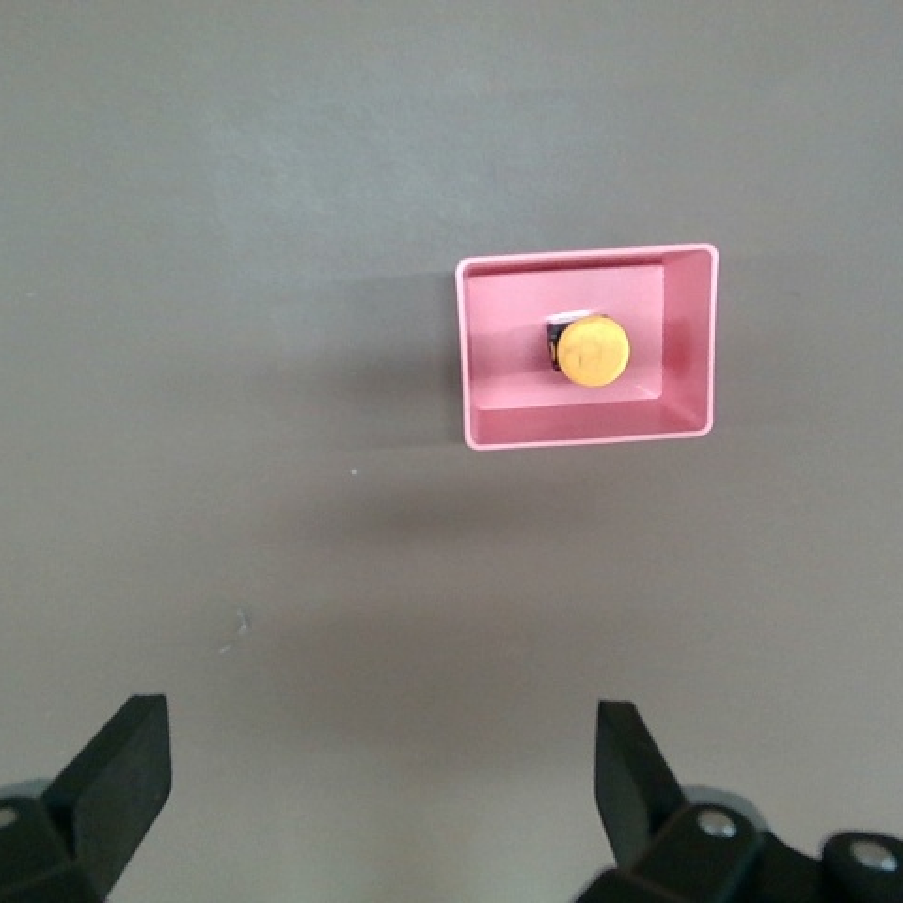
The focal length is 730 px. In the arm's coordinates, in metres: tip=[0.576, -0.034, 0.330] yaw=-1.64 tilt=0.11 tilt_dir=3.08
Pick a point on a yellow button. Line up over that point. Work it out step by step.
Yellow button: at (593, 347)
Spot straight below the gripper: (415, 429)
Gap right in the image ≈ 0.100 m
Gap up in the image ≈ 0.062 m
Image right, in the arm's axes = (cos(yaw), sin(yaw)) = (cos(-1.64), sin(-1.64)) = (-0.069, -0.998)
Image up, in the arm's axes = (-sin(yaw), cos(yaw)) = (0.998, -0.069)
Move = gap right × image right + gap up × image up = 0.100 × (-0.069, -0.998) + 0.062 × (0.998, -0.069) = (0.055, -0.104) m
New position = tip + move = (0.576, -0.034) + (0.055, -0.104) = (0.631, -0.138) m
Distance to move = √(0.055² + (-0.104)²) = 0.118 m
Lined up already (within 0.02 m)? 0.118 ≥ 0.02, so no
